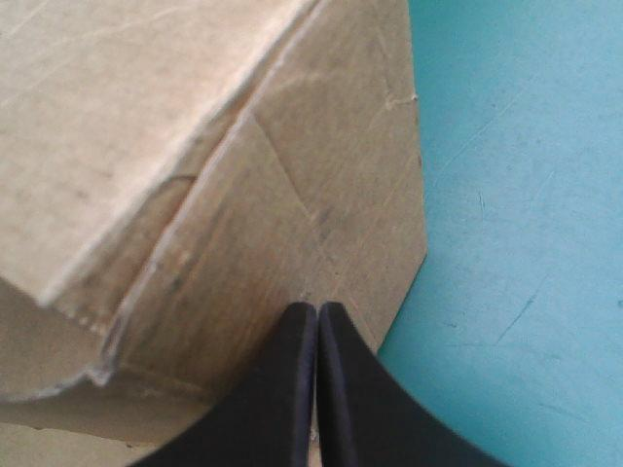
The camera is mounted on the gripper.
What's the distance from my viewpoint to the point at [270, 435]? No need to be exact. approx. 66 millimeters
So how far away from us is the point at [165, 26] in this picture? No need to be exact. approx. 89 millimeters
Tell me how far it is between the point at [349, 75] and the point at [84, 127]. No need to be exact. approx. 53 millimeters
How far is the point at [270, 435] located from the point at [92, 53]? No need to be exact. approx. 74 millimeters
